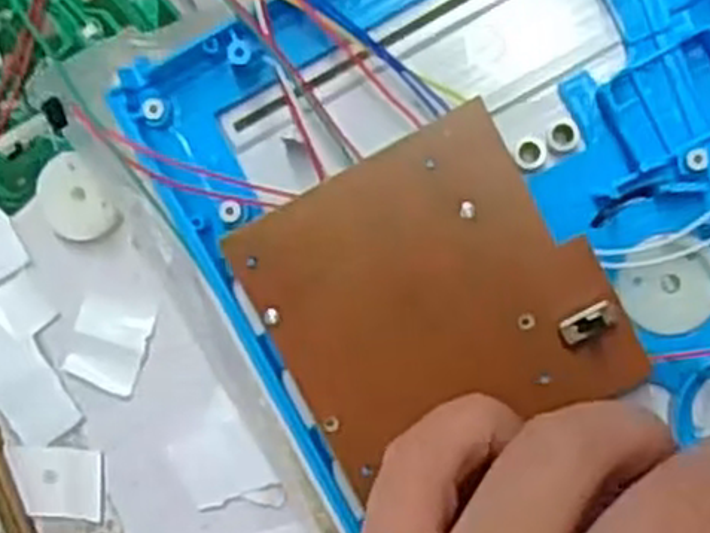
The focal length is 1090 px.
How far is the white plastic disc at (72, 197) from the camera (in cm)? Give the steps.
Endpoints: (50, 161), (102, 239)
Physical size ≈ 2.5 cm
Apparent size = √((102 − 50)² + (239 − 161)²) = 94 px
Distance = focal length × physical size / apparent size = 1090 × 2.5 / 94 = 29.0 cm
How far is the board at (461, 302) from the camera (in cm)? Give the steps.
Endpoints: (452, 110), (611, 398)
Physical size ≈ 7.5 cm
Apparent size = √((611 − 452)² + (398 − 110)²) = 329 px
Distance = focal length × physical size / apparent size = 1090 × 7.5 / 329 = 24.8 cm
